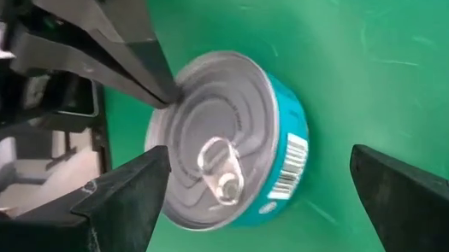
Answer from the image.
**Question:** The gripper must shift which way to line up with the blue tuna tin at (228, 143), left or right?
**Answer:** left

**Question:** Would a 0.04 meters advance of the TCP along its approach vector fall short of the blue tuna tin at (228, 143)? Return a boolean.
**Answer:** False

